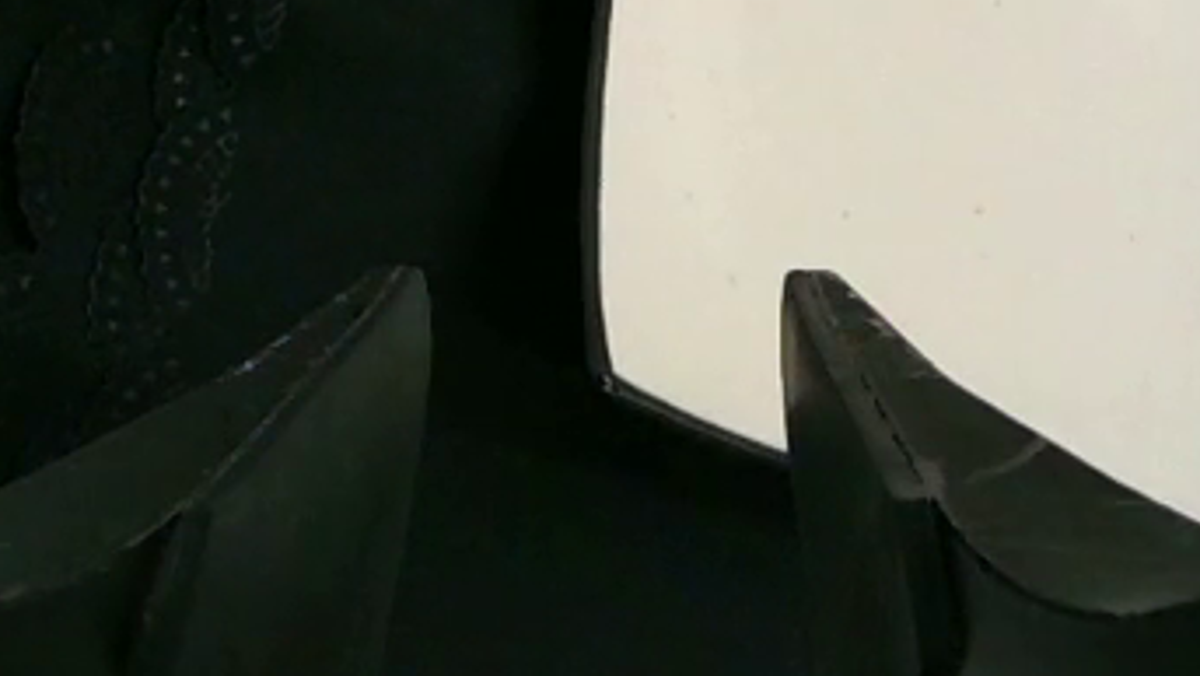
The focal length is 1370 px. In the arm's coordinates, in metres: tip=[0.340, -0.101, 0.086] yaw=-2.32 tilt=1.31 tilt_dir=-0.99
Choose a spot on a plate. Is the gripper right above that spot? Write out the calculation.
Plate: at (949, 64)
Going straight down, the gripper lands at: (304, 387)
Gap right in the picture ≈ 0.155 m
Gap up in the picture ≈ 0.091 m
Picture right, in the arm's axes = (cos(yaw), sin(yaw)) = (cos(-2.32), sin(-2.32)) = (-0.681, -0.732)
Picture up, in the arm's axes = (-sin(yaw), cos(yaw)) = (0.732, -0.681)
Move = gap right · picture right + gap up · picture up = 0.155 · (-0.681, -0.732) + 0.091 · (0.732, -0.681) = (-0.039, -0.175) m
Goal = tip + move = (0.340, -0.101) + (-0.039, -0.175) = (0.301, -0.276) m
Length of the move = √((-0.039)² + (-0.175)²) = 0.179 m
Lined up (within 0.02 m)? 0.179 ≥ 0.02, so no
